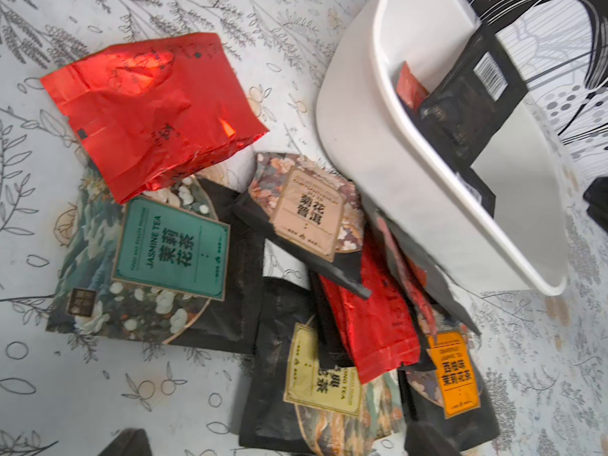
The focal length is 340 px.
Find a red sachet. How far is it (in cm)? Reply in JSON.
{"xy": [153, 103], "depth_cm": 14.6}
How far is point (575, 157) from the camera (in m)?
0.65
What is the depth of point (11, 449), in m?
0.11
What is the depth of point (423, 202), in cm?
22.1
